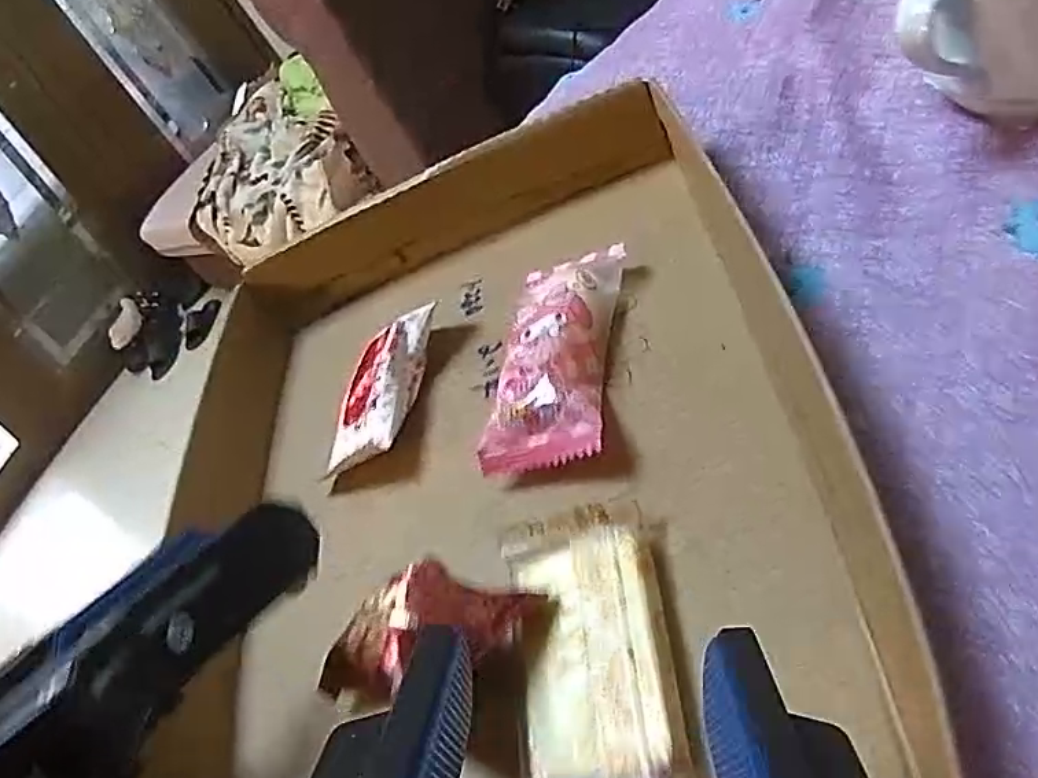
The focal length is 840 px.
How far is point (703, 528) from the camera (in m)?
0.217
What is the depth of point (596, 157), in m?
0.339
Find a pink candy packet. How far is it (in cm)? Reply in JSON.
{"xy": [543, 420], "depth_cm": 24.1}
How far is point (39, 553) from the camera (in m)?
2.241
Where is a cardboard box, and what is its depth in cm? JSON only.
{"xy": [733, 452], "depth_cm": 22.9}
